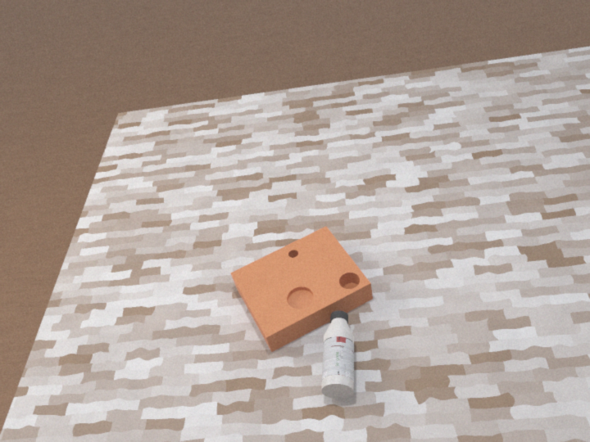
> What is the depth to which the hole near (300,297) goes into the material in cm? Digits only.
1
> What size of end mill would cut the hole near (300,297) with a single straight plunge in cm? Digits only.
5
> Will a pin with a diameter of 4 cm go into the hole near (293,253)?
no
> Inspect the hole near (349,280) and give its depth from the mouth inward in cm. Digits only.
3
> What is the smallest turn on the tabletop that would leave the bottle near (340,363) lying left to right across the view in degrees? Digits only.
86
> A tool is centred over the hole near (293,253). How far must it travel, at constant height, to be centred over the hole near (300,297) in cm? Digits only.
10
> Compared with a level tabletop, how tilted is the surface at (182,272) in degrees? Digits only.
0
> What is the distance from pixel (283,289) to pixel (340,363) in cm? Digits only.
18
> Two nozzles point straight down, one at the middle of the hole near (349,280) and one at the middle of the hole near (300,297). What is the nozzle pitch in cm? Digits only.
9
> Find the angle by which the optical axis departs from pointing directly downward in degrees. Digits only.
44
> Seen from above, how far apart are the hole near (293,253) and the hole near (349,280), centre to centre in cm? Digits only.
12
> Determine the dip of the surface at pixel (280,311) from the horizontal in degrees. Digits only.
0
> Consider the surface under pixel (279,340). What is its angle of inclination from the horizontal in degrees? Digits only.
90
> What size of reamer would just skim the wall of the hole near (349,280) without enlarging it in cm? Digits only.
4
